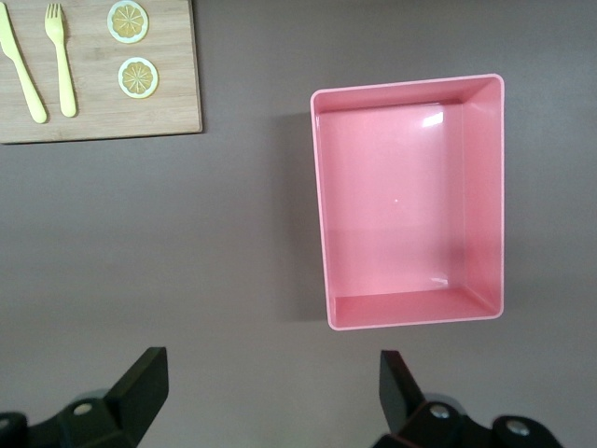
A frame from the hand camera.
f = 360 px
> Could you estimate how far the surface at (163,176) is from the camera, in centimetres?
56.8 cm
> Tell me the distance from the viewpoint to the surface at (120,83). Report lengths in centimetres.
53.7 cm
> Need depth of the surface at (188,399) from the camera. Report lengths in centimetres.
62.8 cm
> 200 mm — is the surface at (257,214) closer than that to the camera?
no
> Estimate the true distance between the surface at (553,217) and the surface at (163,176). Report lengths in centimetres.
61.5 cm
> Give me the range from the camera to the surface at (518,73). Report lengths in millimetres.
529 mm
